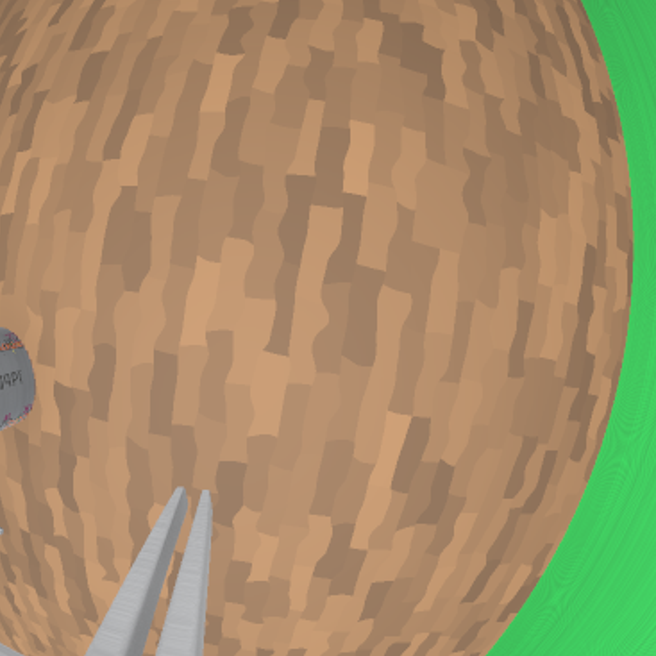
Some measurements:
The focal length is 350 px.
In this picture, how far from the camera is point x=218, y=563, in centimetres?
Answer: approx. 17.9 centimetres
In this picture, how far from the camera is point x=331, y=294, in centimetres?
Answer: approx. 17.4 centimetres
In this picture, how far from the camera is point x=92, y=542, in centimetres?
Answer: approx. 17.0 centimetres
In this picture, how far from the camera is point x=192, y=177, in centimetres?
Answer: approx. 16.3 centimetres
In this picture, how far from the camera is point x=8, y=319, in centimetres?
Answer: approx. 15.5 centimetres
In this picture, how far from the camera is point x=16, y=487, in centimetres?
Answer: approx. 16.1 centimetres
